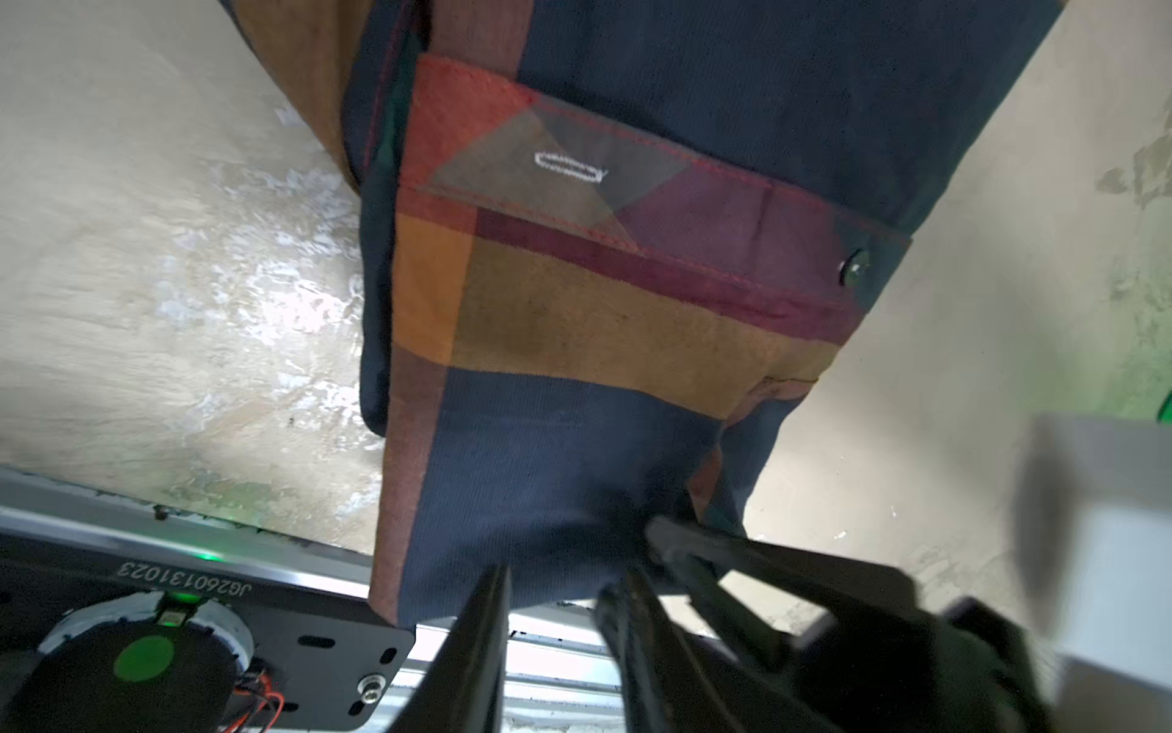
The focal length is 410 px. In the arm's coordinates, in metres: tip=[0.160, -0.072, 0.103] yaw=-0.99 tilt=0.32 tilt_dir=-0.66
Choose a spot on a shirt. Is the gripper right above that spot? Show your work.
Shirt: pixel (572, 319)
Going straight down, the gripper lands at: (515, 462)
Error right in the image ≈ 0.020 m
Error up in the image ≈ 0.045 m
Image right, in the arm's axes = (cos(yaw), sin(yaw)) = (cos(-0.99), sin(-0.99)) = (0.549, -0.836)
Image up, in the arm's axes = (-sin(yaw), cos(yaw)) = (0.836, 0.549)
Move = error right × image right + error up × image up = 0.020 × (0.549, -0.836) + 0.045 × (0.836, 0.549) = (0.049, 0.008) m
Goal = tip + move = (0.160, -0.072) + (0.049, 0.008) = (0.209, -0.064) m
Distance to move = √(0.049² + 0.008²) = 0.050 m
Lined up (within 0.02 m)? 0.050 ≥ 0.02, so no
